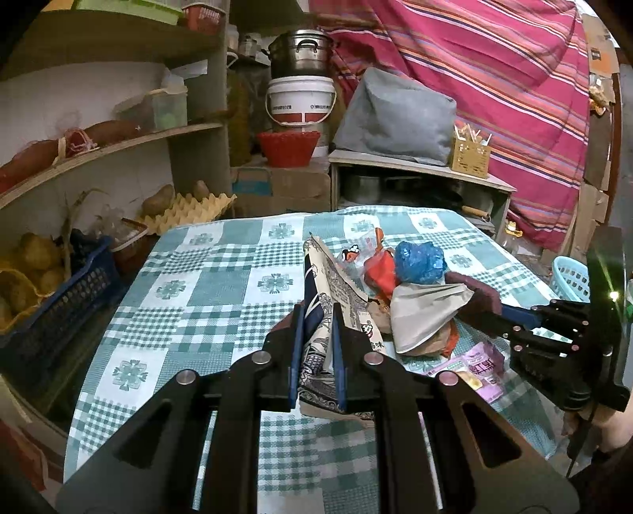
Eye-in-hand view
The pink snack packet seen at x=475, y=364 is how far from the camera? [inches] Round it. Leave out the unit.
7
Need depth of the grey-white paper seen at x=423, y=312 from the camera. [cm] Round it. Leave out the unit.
21
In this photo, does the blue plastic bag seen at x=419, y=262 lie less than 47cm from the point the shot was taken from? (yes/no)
yes
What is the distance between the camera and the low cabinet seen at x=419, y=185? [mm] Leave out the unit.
1061
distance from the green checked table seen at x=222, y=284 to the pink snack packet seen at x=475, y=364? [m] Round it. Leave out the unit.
0.33
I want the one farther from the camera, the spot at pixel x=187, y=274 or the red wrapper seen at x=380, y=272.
spot at pixel x=187, y=274
